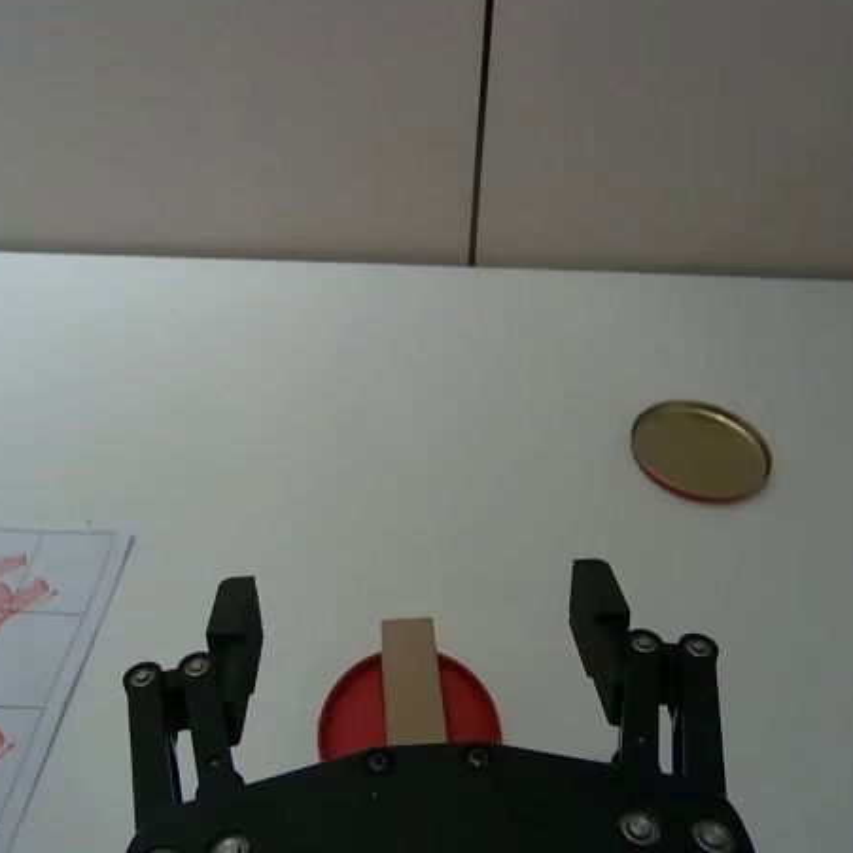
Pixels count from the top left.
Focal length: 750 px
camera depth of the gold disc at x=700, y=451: 34.7 centimetres
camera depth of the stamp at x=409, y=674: 23.7 centimetres
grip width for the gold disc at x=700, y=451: 6.3 centimetres
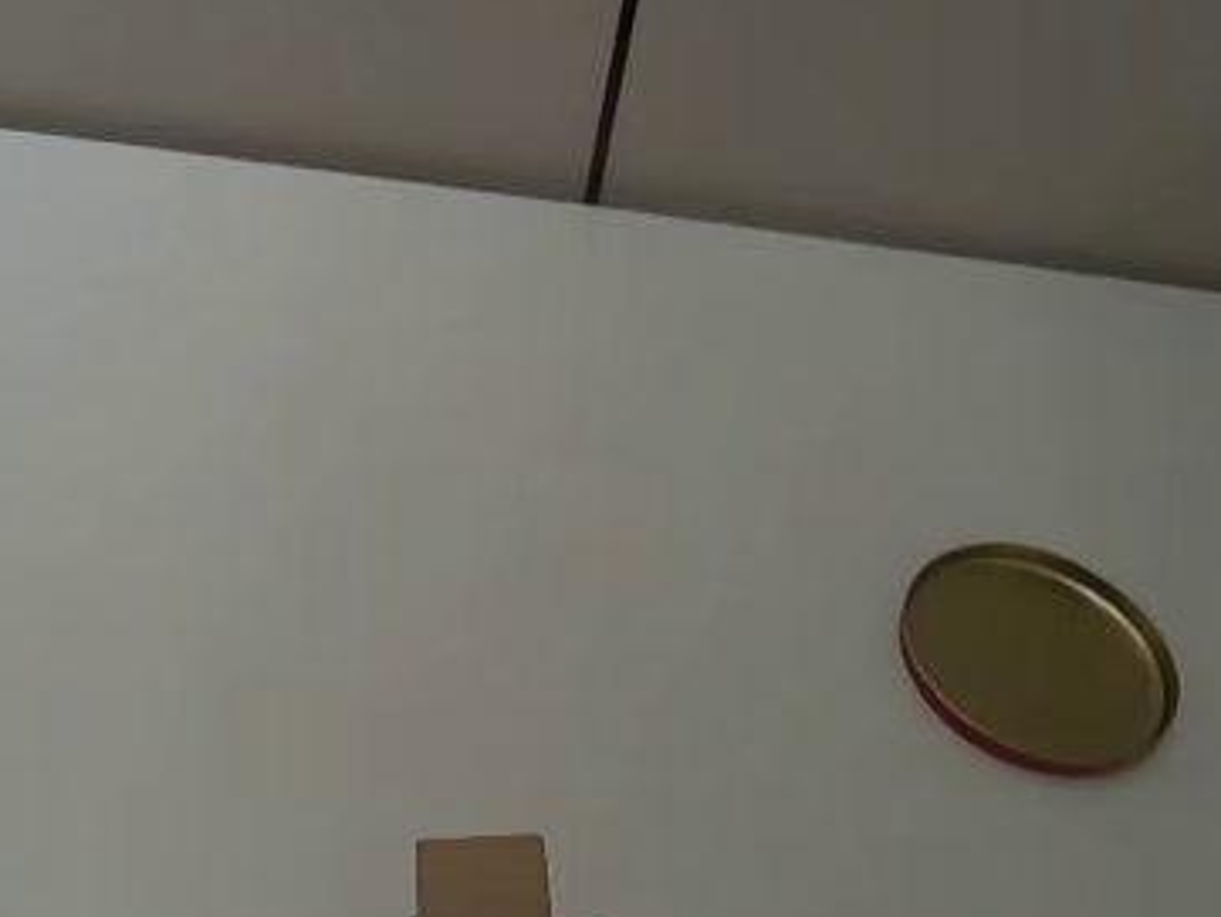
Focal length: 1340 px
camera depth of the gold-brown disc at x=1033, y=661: 29.7 centimetres
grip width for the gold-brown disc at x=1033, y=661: 6.2 centimetres
